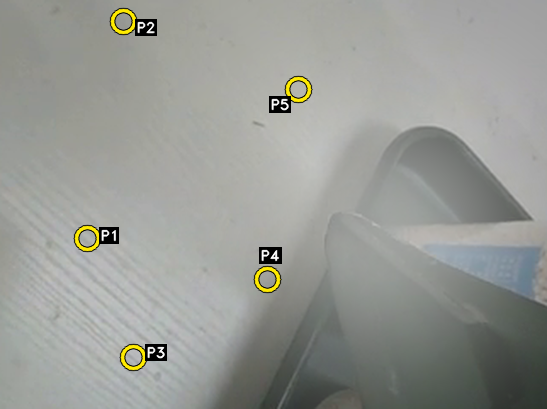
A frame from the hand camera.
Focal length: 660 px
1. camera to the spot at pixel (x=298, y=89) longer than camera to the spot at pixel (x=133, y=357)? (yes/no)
Yes.
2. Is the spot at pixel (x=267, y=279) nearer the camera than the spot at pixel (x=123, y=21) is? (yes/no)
No.
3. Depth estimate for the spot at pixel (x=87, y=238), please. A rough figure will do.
The distance between the lens and the spot at pixel (x=87, y=238) is 24 cm.
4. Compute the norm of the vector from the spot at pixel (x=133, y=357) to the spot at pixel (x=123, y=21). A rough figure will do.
The spot at pixel (x=123, y=21) lies at a distance from the spot at pixel (x=133, y=357) of about 13 cm.
